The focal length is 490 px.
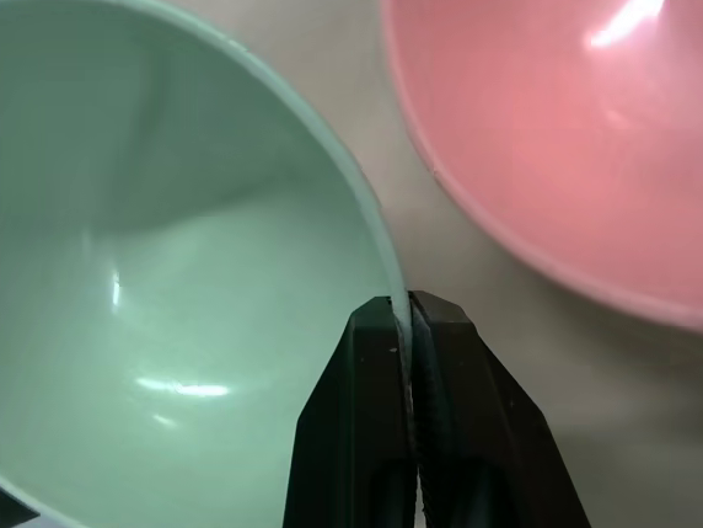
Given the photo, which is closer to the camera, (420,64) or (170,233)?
(420,64)

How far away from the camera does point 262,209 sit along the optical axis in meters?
0.127

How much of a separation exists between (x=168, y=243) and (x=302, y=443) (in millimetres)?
92

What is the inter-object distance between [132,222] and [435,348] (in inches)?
4.00

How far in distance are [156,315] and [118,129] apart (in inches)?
2.14

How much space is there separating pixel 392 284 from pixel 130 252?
0.090m

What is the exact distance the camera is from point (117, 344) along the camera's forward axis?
142 millimetres

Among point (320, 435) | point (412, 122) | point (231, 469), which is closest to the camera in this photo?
point (320, 435)

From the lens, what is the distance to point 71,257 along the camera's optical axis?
0.137 m

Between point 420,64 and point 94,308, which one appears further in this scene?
point 94,308

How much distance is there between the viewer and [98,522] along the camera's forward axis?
4.50 inches

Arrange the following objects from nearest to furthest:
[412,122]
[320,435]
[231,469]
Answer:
1. [320,435]
2. [412,122]
3. [231,469]

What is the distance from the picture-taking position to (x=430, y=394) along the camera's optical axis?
0.072 metres

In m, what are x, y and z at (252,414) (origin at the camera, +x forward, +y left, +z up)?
(0.134, 0.027, -0.042)

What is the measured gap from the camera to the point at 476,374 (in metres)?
0.069

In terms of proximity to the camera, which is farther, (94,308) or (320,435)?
(94,308)

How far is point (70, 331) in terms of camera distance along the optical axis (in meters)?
0.139

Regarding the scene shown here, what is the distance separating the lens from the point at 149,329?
143mm

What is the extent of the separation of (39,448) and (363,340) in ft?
0.335

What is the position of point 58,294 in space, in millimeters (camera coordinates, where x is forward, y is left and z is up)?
(138, 83, -9)

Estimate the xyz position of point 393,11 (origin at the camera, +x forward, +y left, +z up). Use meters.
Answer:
(0.101, -0.009, 0.053)

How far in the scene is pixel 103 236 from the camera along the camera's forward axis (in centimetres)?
13.8
